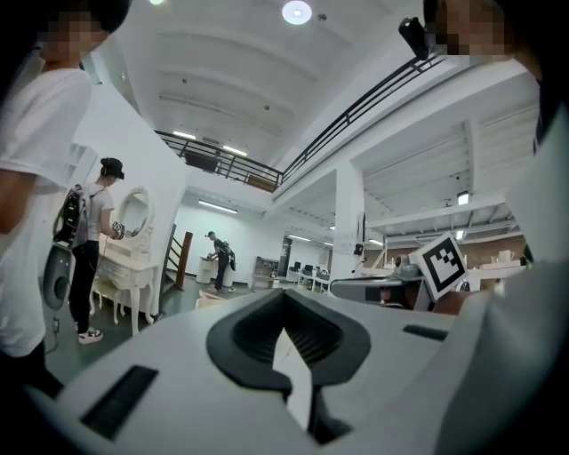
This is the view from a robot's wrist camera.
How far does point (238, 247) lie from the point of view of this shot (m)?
4.369 meters
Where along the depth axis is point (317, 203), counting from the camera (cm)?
332.5 centimeters
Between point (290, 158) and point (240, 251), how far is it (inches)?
162.8 inches
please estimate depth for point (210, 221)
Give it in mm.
4037 millimeters
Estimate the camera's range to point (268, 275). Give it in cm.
459.2 centimeters
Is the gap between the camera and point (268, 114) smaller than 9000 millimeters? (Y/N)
Y
